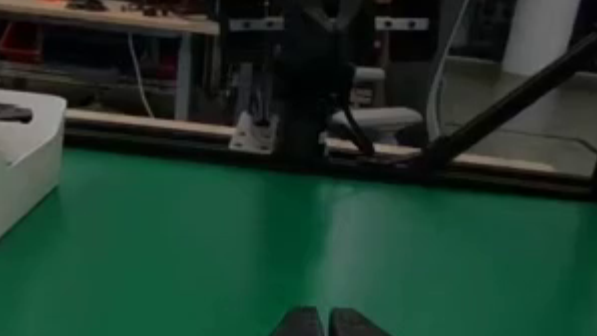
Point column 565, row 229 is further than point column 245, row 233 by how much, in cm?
10.4 centimetres.
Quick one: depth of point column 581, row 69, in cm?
74.4 centimetres.
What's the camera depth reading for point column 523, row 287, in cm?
53.2 centimetres.
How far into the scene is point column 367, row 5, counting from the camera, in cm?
55.6 centimetres.
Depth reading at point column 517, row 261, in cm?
58.1 centimetres.
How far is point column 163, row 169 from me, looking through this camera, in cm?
71.4 centimetres.
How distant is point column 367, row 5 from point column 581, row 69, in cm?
32.0 centimetres.
